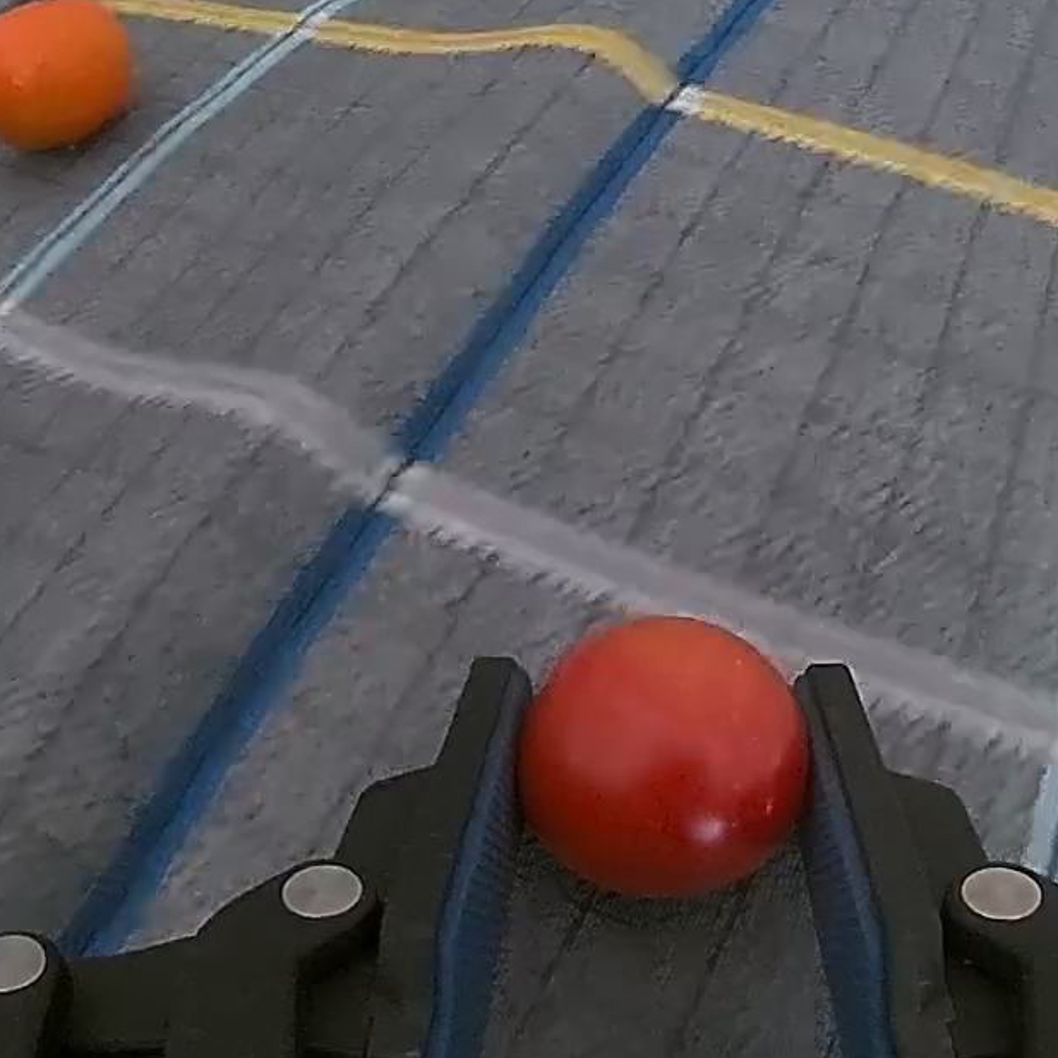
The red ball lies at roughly 9.8 cm from the camera.
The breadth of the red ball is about 3.0 cm.
